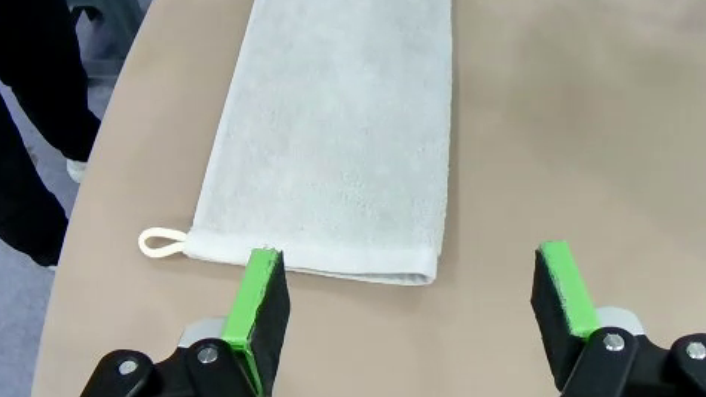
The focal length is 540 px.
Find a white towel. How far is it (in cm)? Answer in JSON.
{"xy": [327, 170], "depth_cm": 39.1}
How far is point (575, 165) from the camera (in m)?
0.42
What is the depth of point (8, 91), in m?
1.37
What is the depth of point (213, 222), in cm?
36.0
